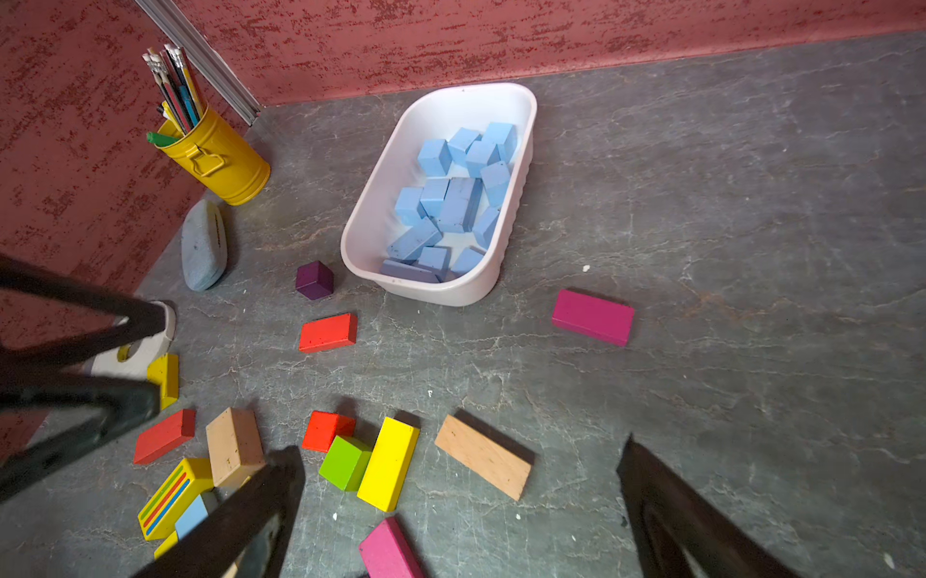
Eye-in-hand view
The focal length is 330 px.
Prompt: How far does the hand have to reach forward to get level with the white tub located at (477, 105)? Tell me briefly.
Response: 14.6 in along the approach axis.

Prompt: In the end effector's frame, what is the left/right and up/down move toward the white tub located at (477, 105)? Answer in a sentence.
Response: It needs 0.8 in right and 3.6 in up.

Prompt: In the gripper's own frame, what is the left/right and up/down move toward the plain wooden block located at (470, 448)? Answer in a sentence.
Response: The gripper should go 0.4 in right and 5.2 in down.

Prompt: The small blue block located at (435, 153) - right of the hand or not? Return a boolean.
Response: False

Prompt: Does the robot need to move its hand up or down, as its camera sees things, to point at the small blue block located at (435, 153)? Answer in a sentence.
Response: Camera frame says up.

